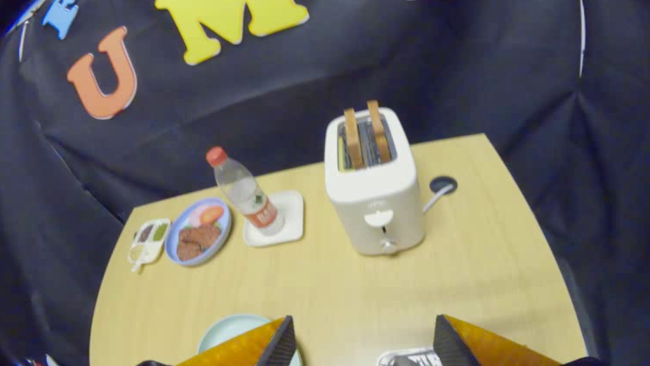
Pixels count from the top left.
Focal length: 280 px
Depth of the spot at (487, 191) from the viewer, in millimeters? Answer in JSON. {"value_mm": 468}
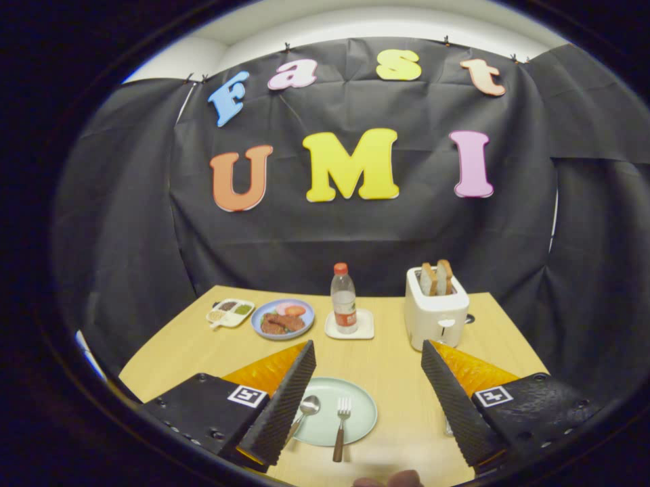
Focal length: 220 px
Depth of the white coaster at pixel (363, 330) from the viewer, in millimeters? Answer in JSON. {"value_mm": 548}
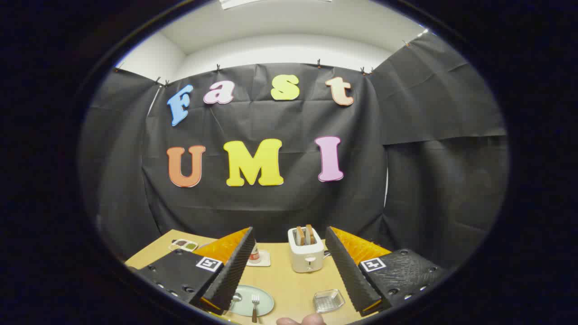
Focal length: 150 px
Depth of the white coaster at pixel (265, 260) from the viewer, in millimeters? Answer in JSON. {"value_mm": 531}
